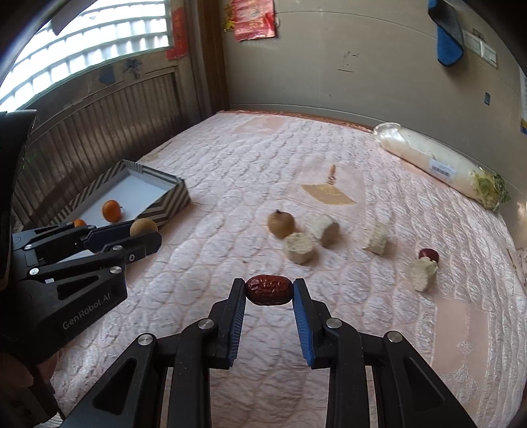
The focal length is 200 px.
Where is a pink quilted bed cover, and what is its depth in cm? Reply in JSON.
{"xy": [230, 197], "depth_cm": 26.0}
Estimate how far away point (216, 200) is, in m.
0.259
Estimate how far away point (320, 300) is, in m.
0.162
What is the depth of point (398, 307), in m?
0.149
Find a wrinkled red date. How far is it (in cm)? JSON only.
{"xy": [269, 290], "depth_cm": 11.6}
